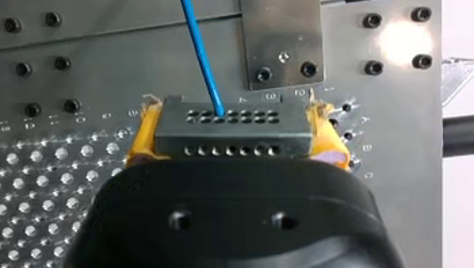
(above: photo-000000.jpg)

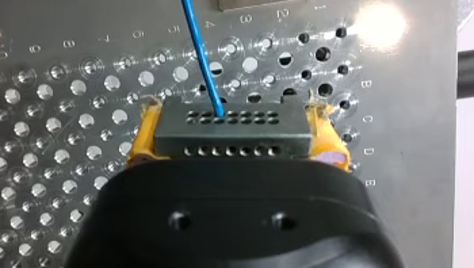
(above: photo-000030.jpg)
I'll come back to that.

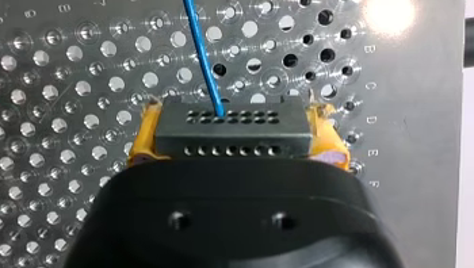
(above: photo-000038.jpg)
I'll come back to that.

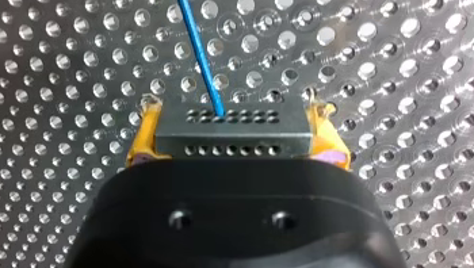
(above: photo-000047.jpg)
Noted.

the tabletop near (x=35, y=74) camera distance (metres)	0.261
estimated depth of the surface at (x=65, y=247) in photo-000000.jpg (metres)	0.320
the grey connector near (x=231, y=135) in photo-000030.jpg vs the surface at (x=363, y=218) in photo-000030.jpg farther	grey connector near (x=231, y=135) in photo-000030.jpg
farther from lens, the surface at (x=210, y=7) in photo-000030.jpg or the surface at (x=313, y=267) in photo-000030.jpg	surface at (x=210, y=7) in photo-000030.jpg
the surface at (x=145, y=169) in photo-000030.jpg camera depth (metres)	0.091
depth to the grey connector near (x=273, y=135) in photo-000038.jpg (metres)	0.117
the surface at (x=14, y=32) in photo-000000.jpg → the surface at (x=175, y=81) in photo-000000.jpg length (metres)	0.118
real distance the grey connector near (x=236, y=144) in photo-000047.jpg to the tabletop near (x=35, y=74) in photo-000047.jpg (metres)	0.199
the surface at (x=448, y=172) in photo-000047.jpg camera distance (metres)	0.229
